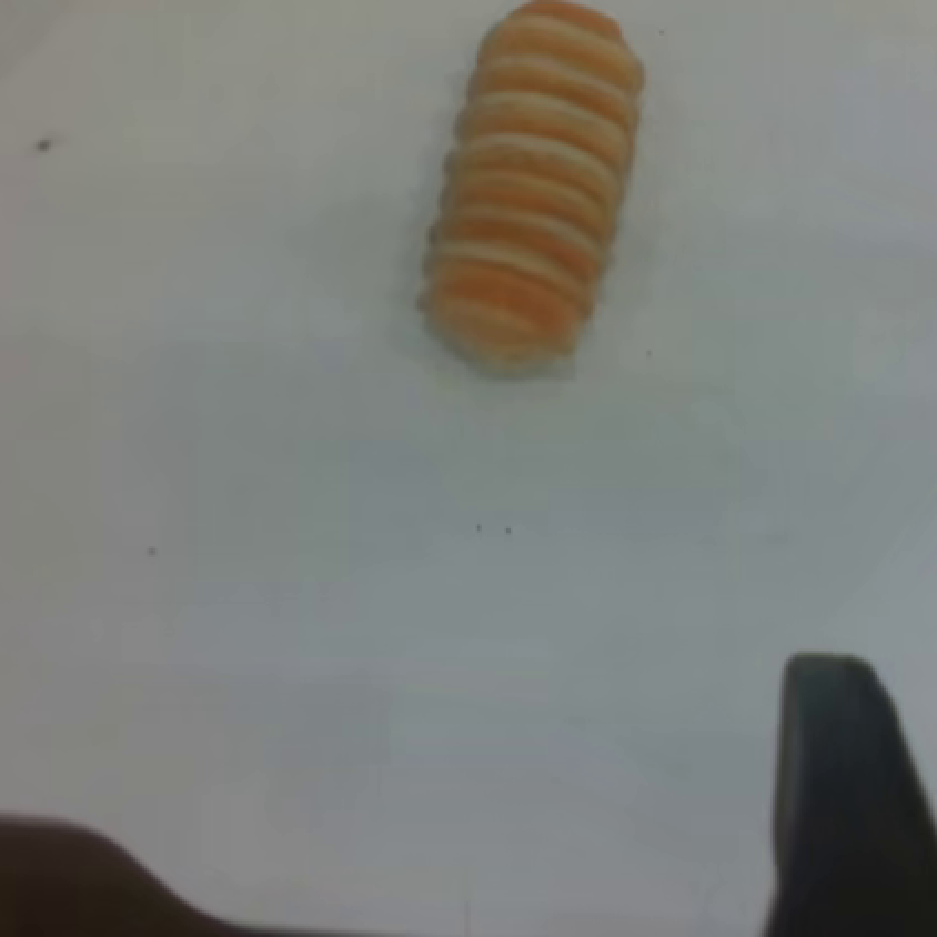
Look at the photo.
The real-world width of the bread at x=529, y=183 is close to 6.3 cm.
